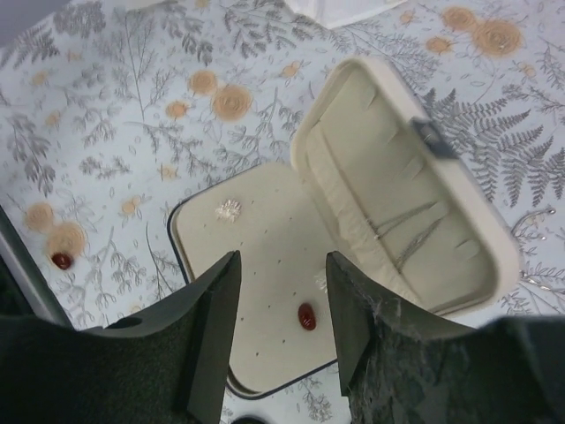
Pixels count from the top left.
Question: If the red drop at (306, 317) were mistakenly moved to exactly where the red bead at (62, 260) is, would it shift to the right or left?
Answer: left

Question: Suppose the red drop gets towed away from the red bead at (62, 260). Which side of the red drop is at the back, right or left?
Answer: left

